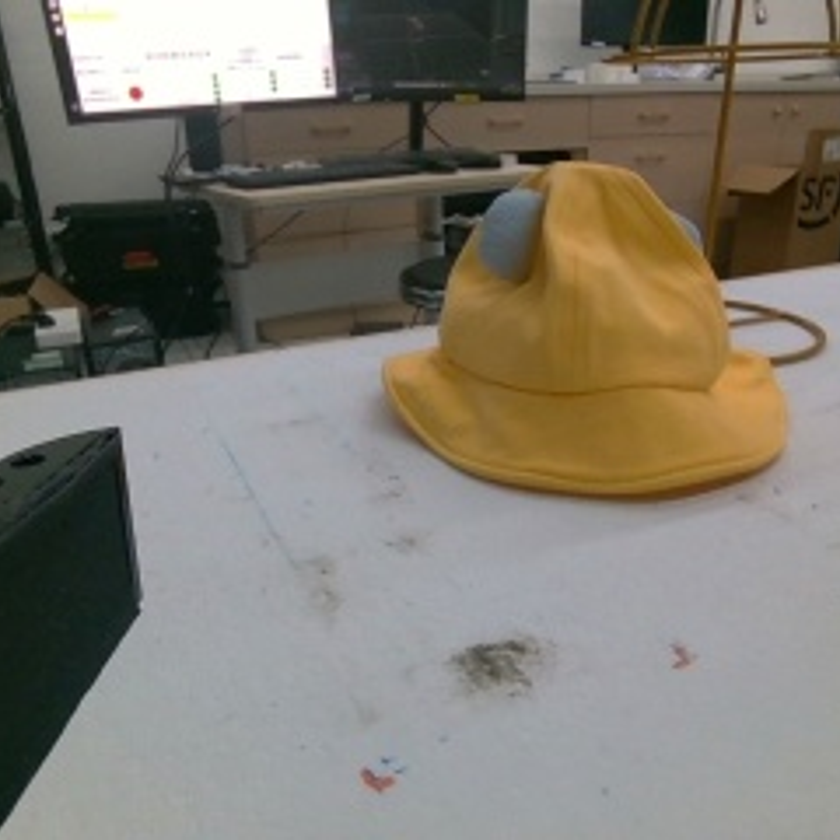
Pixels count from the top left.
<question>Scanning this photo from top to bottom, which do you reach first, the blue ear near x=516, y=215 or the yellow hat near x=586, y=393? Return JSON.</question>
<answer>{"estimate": "the blue ear"}</answer>
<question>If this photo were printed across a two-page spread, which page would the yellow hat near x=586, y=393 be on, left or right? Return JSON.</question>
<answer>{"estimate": "right"}</answer>
